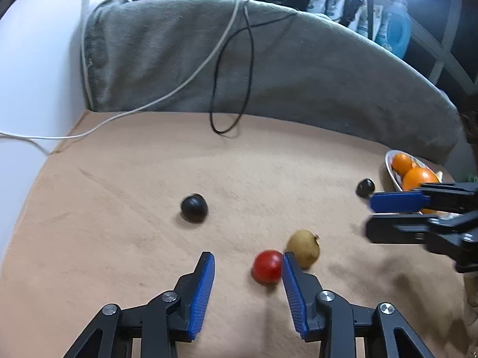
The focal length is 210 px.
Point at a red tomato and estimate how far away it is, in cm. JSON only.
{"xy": [266, 267], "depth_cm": 13.8}
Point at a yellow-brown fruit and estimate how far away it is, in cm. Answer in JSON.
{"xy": [304, 248], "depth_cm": 14.7}
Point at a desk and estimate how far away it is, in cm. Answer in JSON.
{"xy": [125, 169], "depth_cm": 19.1}
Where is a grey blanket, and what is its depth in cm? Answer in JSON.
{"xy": [286, 65], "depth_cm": 24.8}
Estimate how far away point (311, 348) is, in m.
0.115
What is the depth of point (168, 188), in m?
0.186
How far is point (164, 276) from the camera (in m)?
0.133
